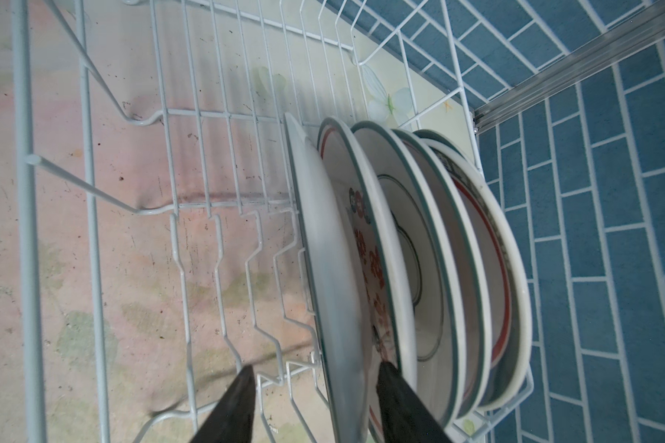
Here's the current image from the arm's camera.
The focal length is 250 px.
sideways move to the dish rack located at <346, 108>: 48mm to the right
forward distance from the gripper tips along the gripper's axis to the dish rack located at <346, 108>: 308mm
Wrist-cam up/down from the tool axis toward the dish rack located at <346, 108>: Up
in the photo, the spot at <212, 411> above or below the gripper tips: Below
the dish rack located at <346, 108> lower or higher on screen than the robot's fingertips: Higher
